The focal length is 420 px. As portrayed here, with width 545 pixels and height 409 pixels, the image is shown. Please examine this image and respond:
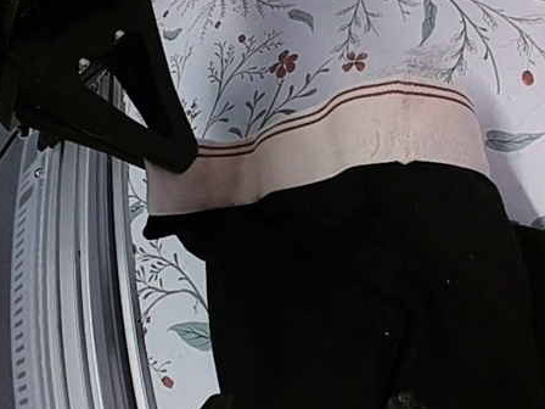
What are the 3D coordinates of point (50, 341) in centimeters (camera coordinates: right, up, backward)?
(-16.6, -10.1, -26.8)

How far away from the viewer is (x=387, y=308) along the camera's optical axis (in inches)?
5.94

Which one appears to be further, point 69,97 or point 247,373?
point 247,373

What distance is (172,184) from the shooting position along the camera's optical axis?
0.179 m

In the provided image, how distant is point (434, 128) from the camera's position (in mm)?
135

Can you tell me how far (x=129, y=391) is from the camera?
234mm

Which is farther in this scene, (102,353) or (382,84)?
(102,353)

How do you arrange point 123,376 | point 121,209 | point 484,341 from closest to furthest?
1. point 484,341
2. point 123,376
3. point 121,209

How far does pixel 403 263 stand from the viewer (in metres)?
0.147

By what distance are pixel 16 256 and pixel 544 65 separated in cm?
42.2

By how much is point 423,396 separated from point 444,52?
156mm

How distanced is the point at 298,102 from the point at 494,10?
11.7cm

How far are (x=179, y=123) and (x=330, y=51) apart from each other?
10.0 centimetres

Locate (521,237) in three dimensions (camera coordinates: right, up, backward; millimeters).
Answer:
(93, -13, -136)

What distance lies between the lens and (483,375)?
0.393 ft

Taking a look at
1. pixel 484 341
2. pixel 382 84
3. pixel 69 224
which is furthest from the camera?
pixel 69 224

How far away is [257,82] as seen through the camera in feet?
0.795

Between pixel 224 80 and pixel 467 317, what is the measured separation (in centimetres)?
20.2

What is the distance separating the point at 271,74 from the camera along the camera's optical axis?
0.782 ft

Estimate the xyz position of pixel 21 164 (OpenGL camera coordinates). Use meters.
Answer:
(-0.275, 0.042, -0.396)

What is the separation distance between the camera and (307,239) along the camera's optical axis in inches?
6.88

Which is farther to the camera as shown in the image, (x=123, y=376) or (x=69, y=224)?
(x=69, y=224)
